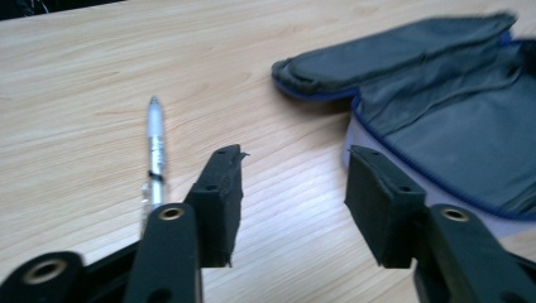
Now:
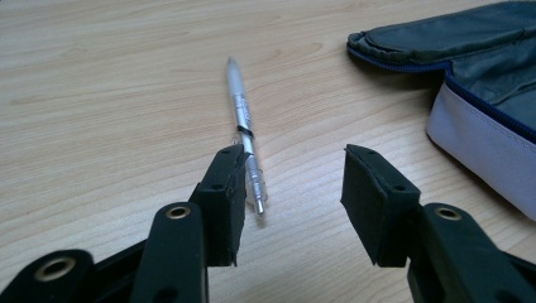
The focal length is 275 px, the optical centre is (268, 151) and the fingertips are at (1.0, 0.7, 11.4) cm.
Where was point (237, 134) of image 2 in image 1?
[148, 179]
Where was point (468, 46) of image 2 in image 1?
[371, 72]
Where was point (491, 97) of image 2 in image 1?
[404, 118]
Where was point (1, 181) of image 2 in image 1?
out of view
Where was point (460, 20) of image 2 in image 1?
[382, 40]
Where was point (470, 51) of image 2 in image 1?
[376, 76]
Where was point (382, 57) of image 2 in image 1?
[296, 87]
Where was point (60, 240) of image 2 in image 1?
out of view
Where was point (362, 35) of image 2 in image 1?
[287, 63]
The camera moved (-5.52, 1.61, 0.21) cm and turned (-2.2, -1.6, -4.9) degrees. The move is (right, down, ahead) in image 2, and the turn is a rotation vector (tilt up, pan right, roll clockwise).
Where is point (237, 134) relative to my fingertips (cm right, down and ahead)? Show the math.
In image 1: (148, 179)
Lens distortion: small
Without the rotation = (148, 179) rotated by (2.2, 1.6, 4.9) degrees = (156, 158)
Parallax in x = 156 - 237 = -81 px
Pixels from centre = 156 - 268 = -112 px
Depth = (focal length · move right - pixels from centre · move ahead) / parallax = (275 · (-5.52) - (-112) · 0.21) / (-81) = (-1518 - (-23.52)) / (-81) = -1494.48 / (-81) = 18.5 cm
Right of the camera = (x - centre x) · depth / focal length = (237 - 268) · 18.5 / 275 = -2.1 cm
Down from the camera = (y - centre y) · depth / focal length = (134 - 151) · 18.5 / 275 = -1.1 cm
Offset = (right, down, depth) - fingertips = (-2.1, -1.1, 18.5) - (1.0, 0.7, 11.4) = (-3.1, -1.8, 7.1) cm
Would closing now pinch that exact spot? no
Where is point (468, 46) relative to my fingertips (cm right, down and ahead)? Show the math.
In image 1: (371, 72)
Lens distortion: small
Without the rotation = (371, 72) rotated by (2.2, 1.6, 4.9) degrees = (388, 69)
Parallax in x = 388 - 468 = -80 px
Pixels from centre = 388 - 268 = 120 px
Depth = (focal length · move right - pixels from centre · move ahead) / parallax = (275 · (-5.52) - 120 · 0.21) / (-80) = (-1518 - 25.2) / (-80) = -1543.2 / (-80) = 19.3 cm
Right of the camera ≈ 14.2 cm
Down from the camera ≈ -7.6 cm
Offset = (right, down, depth) - fingertips = (14.2, -7.6, 19.3) - (1.0, 0.7, 11.4) = (13.2, -8.3, 7.9) cm
Would closing now pinch that exact spot? no
